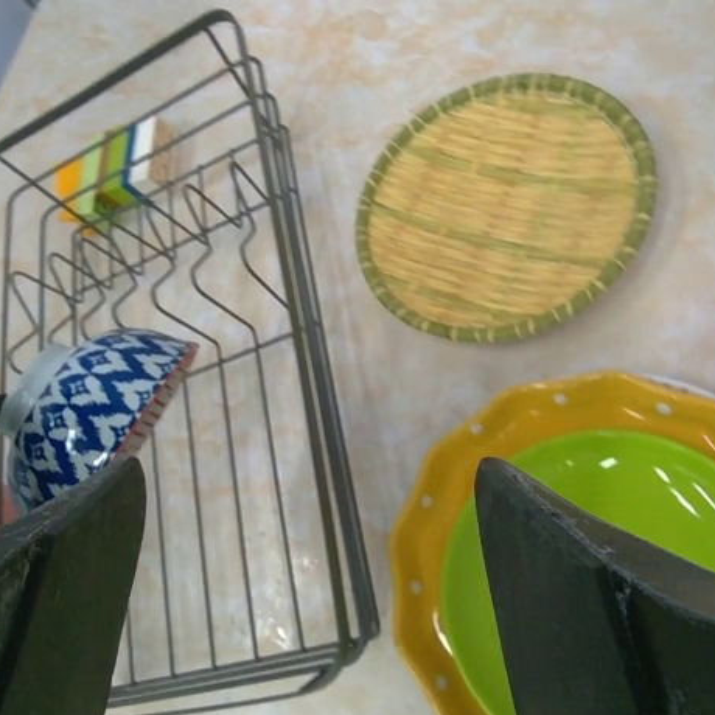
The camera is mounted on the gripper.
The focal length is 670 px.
fingertips → the lime green plate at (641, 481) - 9 inches
gripper tip distance to the blue-white patterned bowl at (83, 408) - 6 inches
